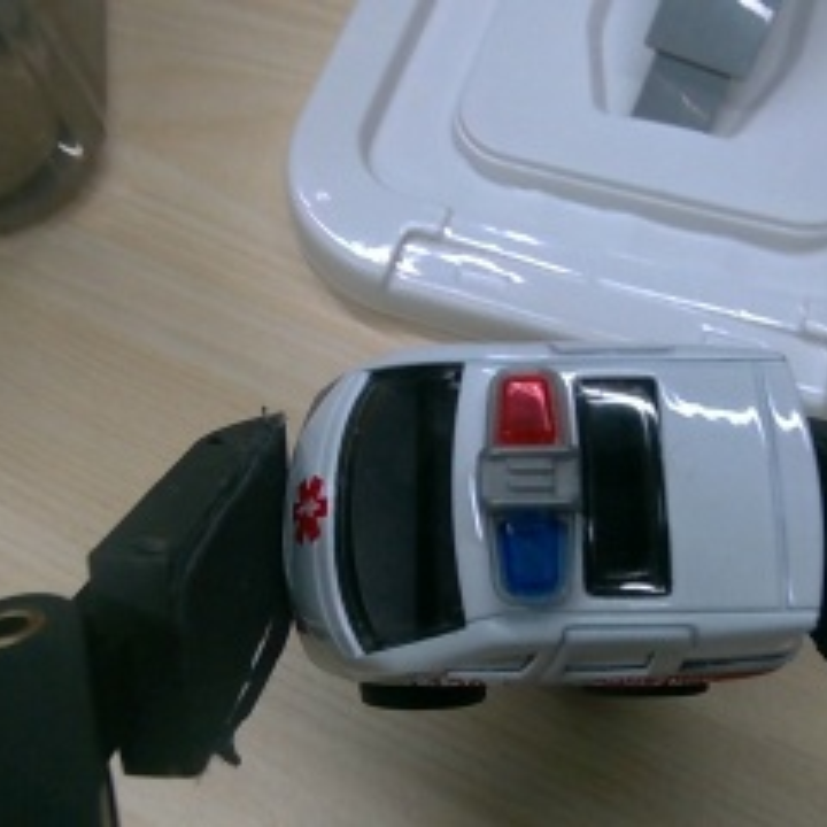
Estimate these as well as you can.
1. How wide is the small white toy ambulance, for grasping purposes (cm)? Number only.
3.6
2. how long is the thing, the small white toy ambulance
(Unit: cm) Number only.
5.7
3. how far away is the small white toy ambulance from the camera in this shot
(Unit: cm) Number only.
7.3
